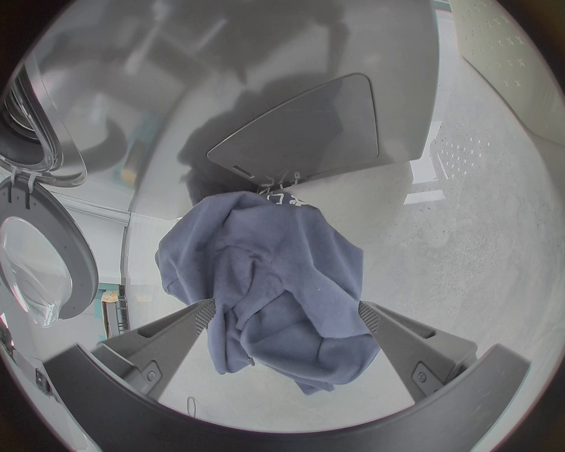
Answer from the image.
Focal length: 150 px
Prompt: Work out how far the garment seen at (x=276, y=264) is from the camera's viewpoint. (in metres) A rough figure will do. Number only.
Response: 0.14

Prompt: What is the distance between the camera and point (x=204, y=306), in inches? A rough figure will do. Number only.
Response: 3

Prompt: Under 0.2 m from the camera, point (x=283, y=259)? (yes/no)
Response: yes

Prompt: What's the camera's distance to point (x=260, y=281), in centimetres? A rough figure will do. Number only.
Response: 16

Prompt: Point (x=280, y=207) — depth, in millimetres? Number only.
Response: 135

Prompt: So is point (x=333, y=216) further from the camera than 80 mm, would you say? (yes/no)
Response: yes

